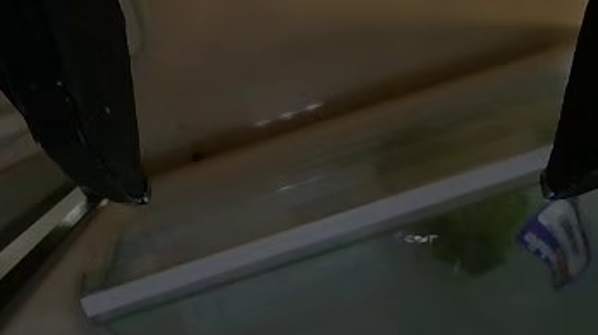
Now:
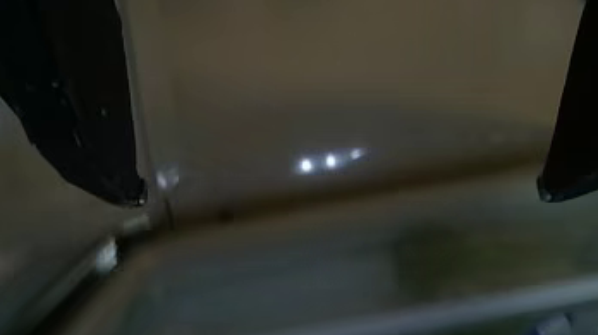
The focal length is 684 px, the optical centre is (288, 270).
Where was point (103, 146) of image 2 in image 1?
on the gripper
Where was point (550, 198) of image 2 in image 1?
on the gripper
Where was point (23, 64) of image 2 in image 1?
on the gripper
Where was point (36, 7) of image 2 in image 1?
on the gripper
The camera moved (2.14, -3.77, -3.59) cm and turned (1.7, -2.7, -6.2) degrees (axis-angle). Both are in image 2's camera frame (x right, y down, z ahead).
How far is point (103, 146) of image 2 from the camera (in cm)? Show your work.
Match in image 1: it moves with the camera, so can't triangulate
Depth by eye ≈ 9.1 cm
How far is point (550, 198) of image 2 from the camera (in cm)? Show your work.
Match in image 1: it moves with the camera, so can't triangulate
Depth by eye ≈ 11.2 cm
